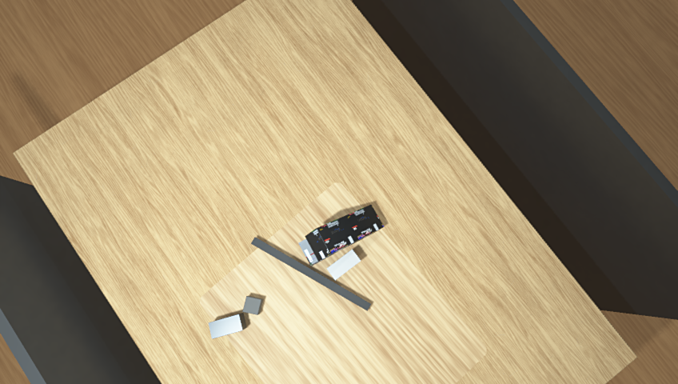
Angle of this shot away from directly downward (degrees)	10
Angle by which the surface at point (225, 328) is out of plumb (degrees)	90
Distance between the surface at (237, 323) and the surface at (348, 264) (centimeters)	24.7
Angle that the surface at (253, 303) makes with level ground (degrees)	1
